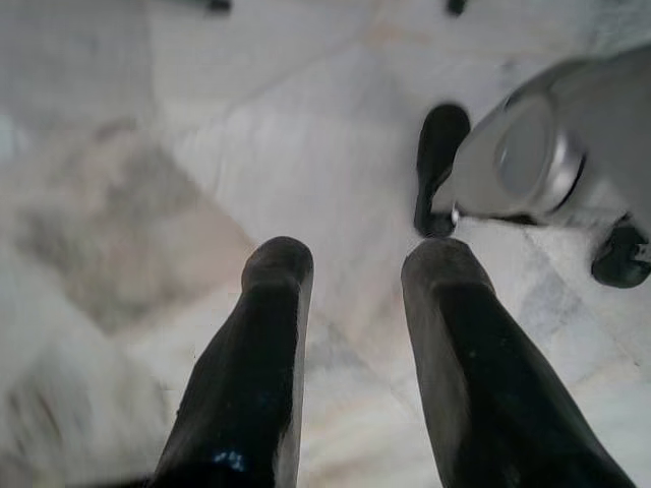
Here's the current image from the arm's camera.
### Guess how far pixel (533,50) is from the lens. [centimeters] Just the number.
51.4

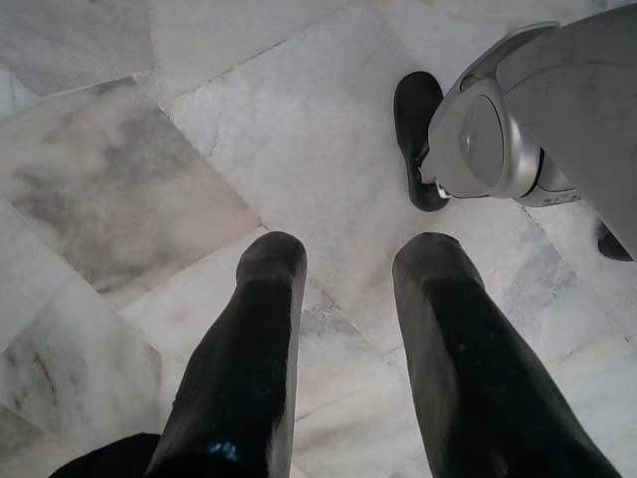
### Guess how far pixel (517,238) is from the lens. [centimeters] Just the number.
59.1

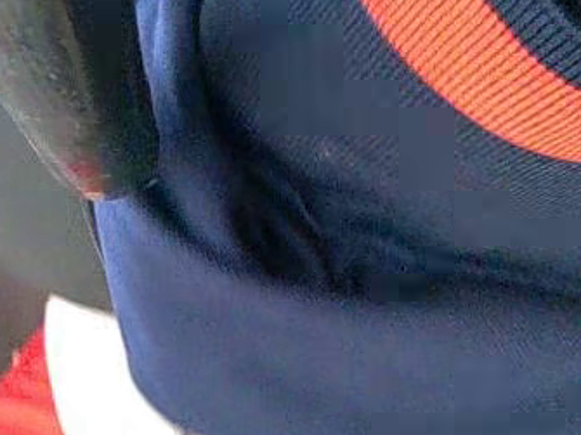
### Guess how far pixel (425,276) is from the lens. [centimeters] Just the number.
10.6

